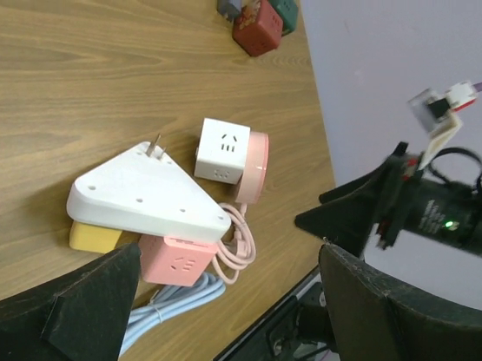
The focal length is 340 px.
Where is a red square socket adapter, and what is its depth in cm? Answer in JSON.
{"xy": [251, 184], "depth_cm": 43.4}
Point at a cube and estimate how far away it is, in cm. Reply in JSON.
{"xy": [259, 28], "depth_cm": 50.7}
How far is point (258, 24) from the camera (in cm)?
50.3
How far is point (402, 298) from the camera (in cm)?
8.5
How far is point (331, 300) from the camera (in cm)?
13.5
